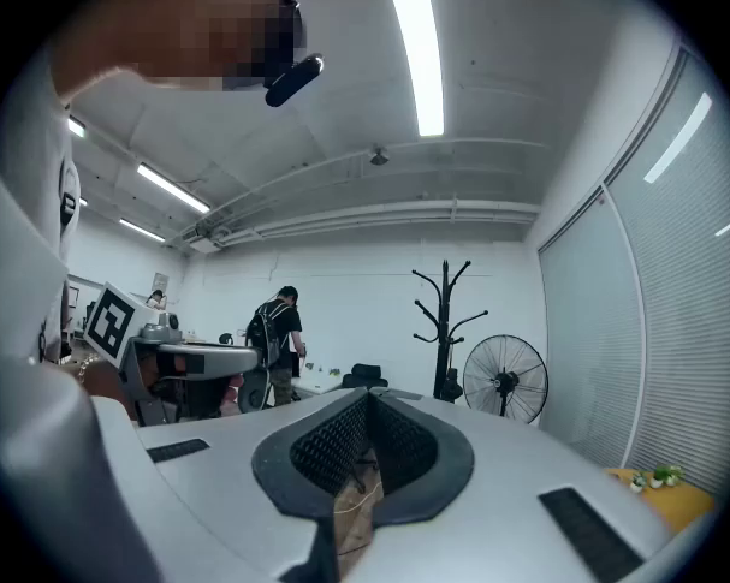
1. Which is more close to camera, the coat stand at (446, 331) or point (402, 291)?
The coat stand at (446, 331).
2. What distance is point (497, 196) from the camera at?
Around 187 cm.
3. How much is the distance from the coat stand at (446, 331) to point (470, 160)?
Around 234 cm.
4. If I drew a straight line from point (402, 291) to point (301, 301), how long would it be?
Around 146 cm.
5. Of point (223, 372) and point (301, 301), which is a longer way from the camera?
Point (301, 301).
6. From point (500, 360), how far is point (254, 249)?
Around 413 cm.
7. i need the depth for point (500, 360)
Around 124 cm.
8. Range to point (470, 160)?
Around 182 cm.
